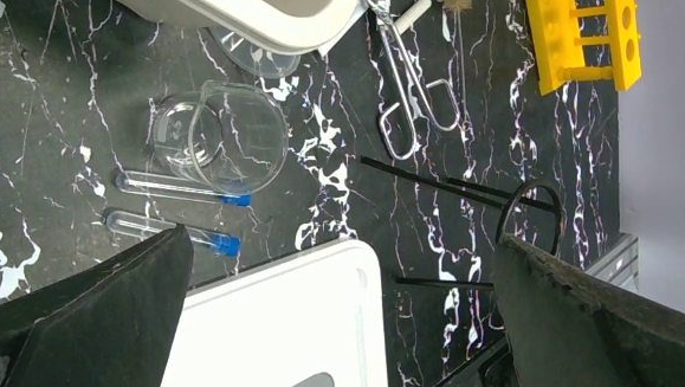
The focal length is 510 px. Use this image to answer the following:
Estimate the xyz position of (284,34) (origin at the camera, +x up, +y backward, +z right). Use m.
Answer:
(0.058, -0.185, -0.021)

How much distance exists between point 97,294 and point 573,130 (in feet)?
2.056

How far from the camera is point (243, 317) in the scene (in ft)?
1.151

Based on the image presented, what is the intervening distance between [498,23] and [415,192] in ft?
0.641

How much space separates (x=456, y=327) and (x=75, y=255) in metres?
0.368

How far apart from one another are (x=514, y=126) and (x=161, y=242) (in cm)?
47.7

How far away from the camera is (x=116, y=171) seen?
11.59 inches

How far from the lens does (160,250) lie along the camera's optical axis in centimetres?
12.6

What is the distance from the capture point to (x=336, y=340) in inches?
15.98

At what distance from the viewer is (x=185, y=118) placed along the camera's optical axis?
1.034ft

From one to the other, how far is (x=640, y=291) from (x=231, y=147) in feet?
2.418

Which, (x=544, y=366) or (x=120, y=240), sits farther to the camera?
(x=120, y=240)

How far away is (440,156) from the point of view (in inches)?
18.56

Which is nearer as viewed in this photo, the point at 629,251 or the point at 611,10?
the point at 611,10

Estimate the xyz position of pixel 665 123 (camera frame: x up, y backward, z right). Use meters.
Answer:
(0.095, -0.684, 0.440)

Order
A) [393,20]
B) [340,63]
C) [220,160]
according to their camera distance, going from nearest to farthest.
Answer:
[220,160]
[340,63]
[393,20]

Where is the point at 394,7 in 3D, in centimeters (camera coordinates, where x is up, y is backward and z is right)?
(15.1, -41.0, 4.3)

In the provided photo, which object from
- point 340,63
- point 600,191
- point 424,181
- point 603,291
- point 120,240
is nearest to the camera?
point 603,291

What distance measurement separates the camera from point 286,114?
0.361m

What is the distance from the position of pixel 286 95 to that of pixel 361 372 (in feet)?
0.772

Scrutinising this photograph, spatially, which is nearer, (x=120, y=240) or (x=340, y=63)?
(x=120, y=240)

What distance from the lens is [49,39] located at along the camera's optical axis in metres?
0.263

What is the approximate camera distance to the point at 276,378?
0.373 m
